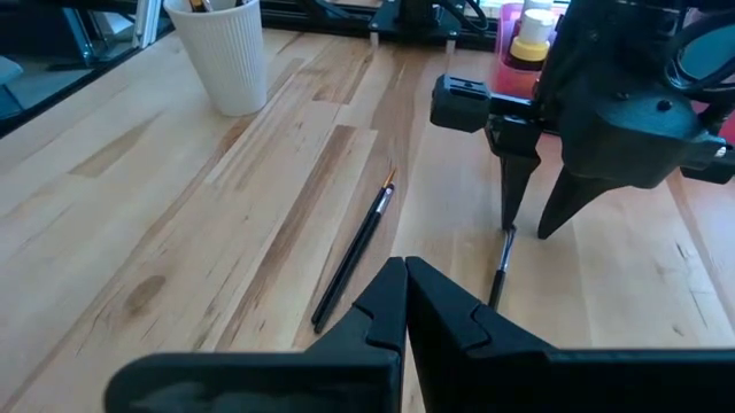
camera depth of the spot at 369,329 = 6.4 centimeters
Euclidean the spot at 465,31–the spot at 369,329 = 52.6 centimeters
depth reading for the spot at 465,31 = 50.5 centimeters
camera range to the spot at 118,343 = 22.4 centimeters
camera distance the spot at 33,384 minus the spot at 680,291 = -4.4 centimeters
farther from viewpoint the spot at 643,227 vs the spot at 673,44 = the spot at 643,227
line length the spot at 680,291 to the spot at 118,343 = 36.4 centimeters
